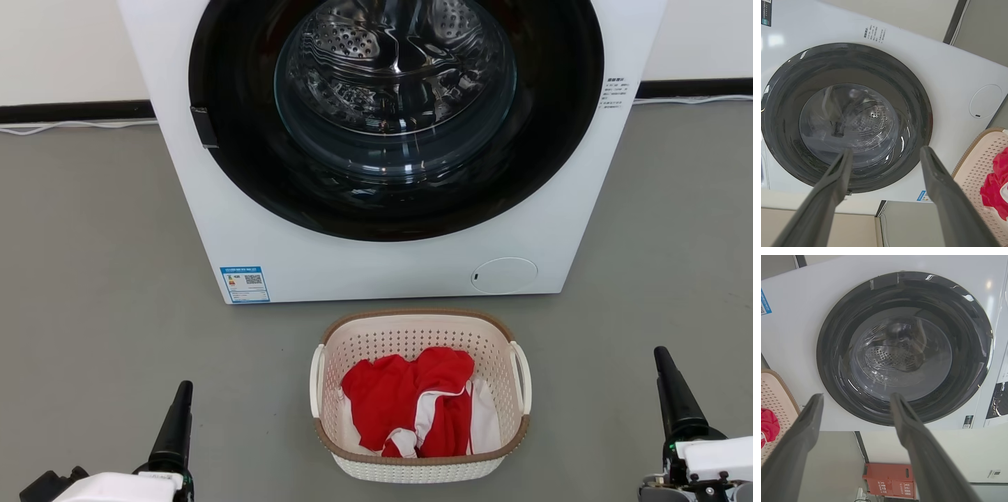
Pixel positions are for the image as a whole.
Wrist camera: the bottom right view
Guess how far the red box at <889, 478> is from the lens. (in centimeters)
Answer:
approx. 169 centimeters
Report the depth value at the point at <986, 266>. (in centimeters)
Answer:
approx. 39 centimeters
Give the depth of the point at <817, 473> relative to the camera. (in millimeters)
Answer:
approx. 854 millimeters
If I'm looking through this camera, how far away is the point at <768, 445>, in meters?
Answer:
approx. 0.51 meters
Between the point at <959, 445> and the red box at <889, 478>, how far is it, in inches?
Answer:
approx. 30 inches
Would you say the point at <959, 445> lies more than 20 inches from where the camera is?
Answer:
yep
